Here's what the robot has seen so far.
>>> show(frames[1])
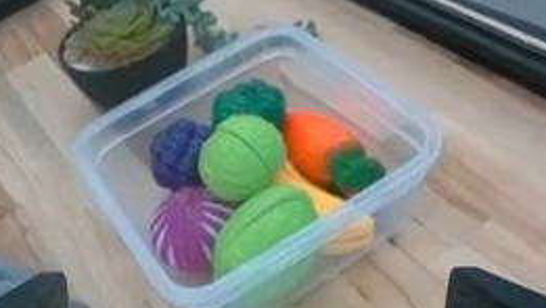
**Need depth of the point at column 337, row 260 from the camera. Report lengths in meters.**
0.381 meters

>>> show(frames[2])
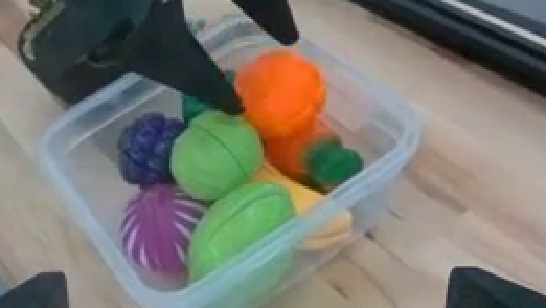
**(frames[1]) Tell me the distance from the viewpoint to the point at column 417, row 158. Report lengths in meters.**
0.359 meters

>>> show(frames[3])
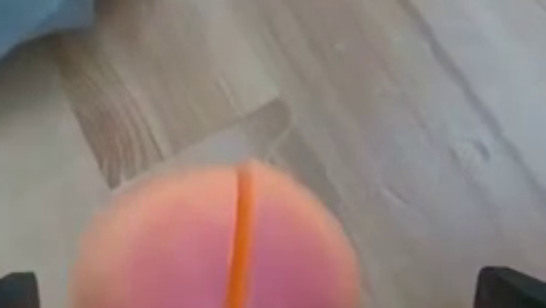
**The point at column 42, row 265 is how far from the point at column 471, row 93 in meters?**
0.100 meters

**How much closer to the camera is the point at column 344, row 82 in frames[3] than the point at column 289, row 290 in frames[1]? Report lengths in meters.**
0.214 meters

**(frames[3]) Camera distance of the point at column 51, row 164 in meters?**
0.154 meters

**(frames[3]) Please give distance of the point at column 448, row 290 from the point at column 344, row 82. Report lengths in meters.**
0.048 meters

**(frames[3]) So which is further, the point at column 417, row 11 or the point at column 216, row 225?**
The point at column 417, row 11

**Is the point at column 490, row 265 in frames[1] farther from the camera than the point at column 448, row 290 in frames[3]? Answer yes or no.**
Yes

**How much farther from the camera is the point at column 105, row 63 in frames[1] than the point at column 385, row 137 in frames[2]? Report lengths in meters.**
0.120 meters

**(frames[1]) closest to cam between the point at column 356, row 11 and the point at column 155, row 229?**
The point at column 155, row 229

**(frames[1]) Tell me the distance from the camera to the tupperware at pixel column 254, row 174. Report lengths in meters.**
0.371 meters

